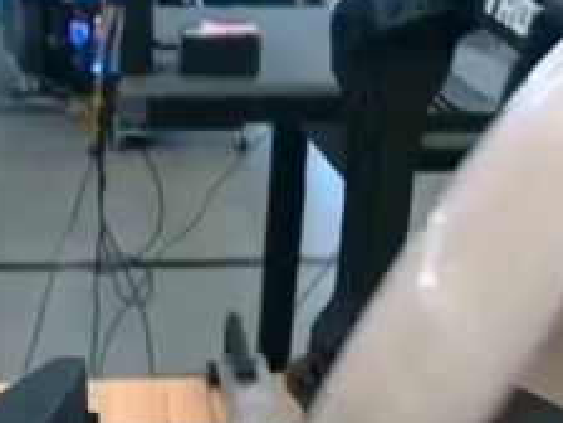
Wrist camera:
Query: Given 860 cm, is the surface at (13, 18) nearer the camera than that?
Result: Yes.
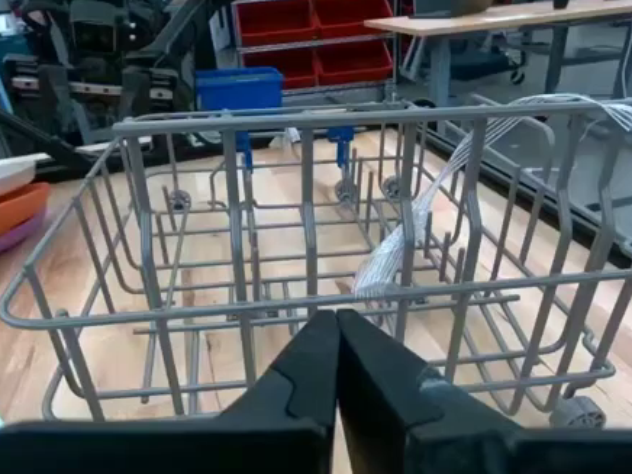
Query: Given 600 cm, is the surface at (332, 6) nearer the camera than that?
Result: Yes.
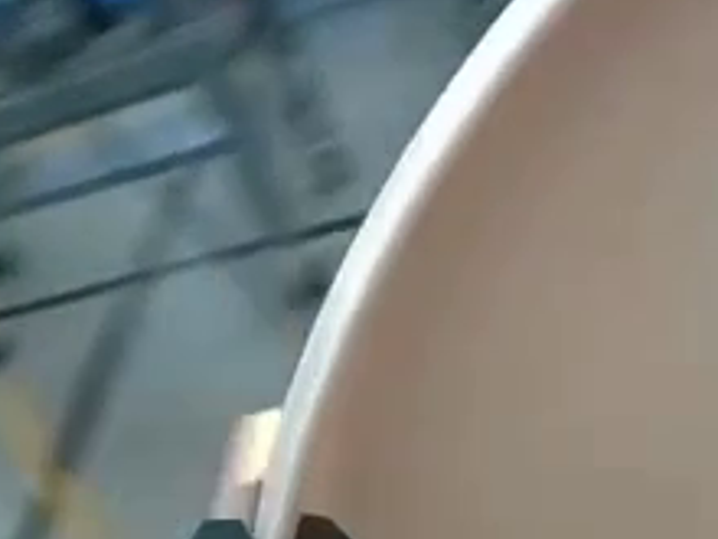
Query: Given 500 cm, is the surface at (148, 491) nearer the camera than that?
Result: Yes.
